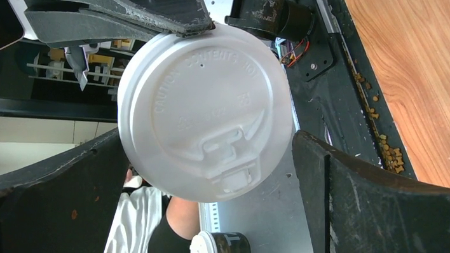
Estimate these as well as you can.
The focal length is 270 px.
(1) how far from the lid located at 205,106 are the gripper tips right now
Measure in cm. No need to be exact. Say it as you would aloud.
Solution: Three centimetres
